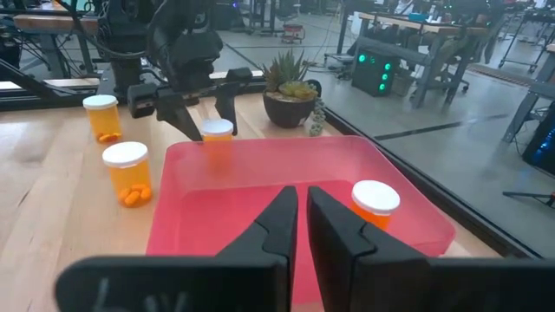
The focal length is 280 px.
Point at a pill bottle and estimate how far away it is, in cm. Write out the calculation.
Location: (126, 155)
Endpoints: (123, 142), (131, 207)
Size in the image = √((131 − 123)² + (207 − 142)²) = 65 px
Physical size ≈ 7.6 cm
Depth = focal length × physical size / size in the image = 280 × 7.6 / 65 = 32.7 cm
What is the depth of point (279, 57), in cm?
53.1
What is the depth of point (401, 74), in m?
3.60
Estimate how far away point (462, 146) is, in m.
2.48
